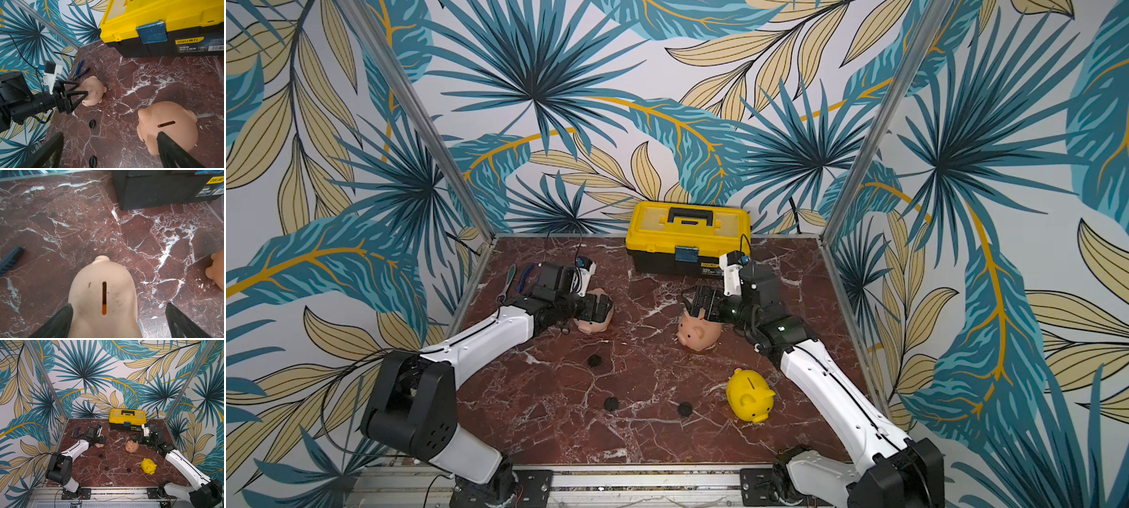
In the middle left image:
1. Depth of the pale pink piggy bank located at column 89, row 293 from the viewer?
11 centimetres
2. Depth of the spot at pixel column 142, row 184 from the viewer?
18 centimetres
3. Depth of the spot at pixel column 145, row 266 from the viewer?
22 centimetres
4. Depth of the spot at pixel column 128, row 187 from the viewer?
18 centimetres
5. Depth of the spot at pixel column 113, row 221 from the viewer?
25 centimetres
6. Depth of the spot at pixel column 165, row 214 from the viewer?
26 centimetres
